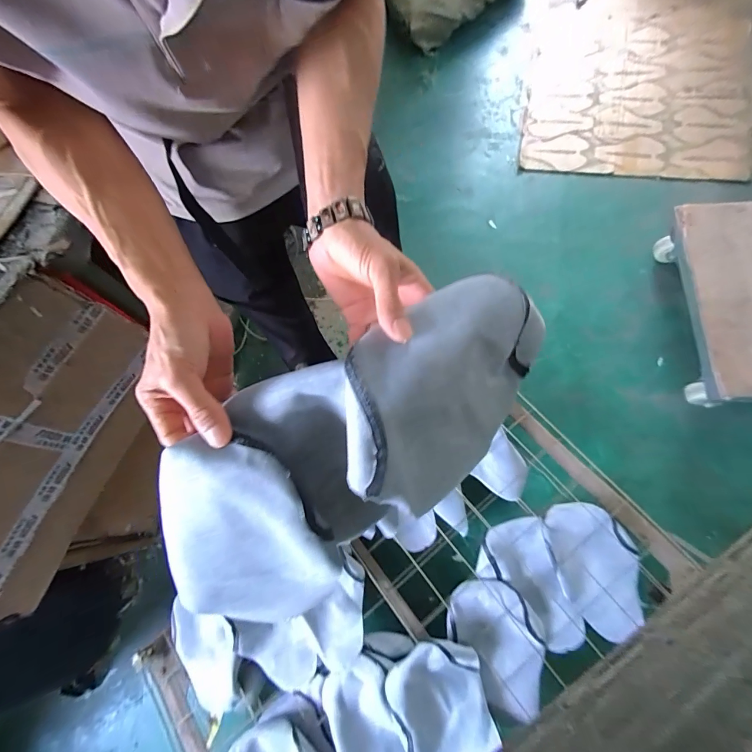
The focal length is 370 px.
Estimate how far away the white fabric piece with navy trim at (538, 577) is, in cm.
87.0
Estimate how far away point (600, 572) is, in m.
0.84
